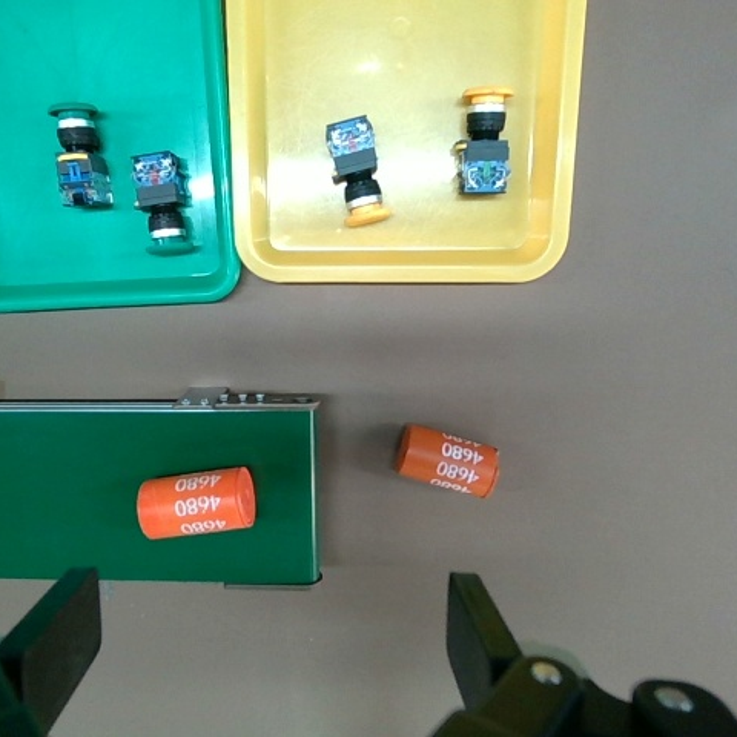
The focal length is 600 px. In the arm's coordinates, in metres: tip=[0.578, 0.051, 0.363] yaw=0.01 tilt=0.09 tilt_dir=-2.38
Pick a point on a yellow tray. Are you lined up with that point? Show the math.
Yellow tray: at (312, 65)
Where the gripper would land: (328, 366)
Offset right in the picture ≈ -0.012 m
Offset up in the picture ≈ 0.247 m
Picture right, in the arm's axes = (cos(yaw), sin(yaw)) = (cos(0.01), sin(0.01)) = (1.000, 0.010)
Picture up, in the arm's axes = (-sin(yaw), cos(yaw)) = (-0.010, 1.000)
Move = offset right * picture right + offset up * picture up = -0.012 * (1.000, 0.010) + 0.247 * (-0.010, 1.000) = (-0.014, 0.247) m
Goal = tip + move = (0.578, 0.051) + (-0.014, 0.247) = (0.564, 0.298) m
Length of the move = sqrt((-0.014)^2 + 0.247^2) = 0.247 m
Lined up (within 0.02 m)? 0.247 >= 0.02, so no
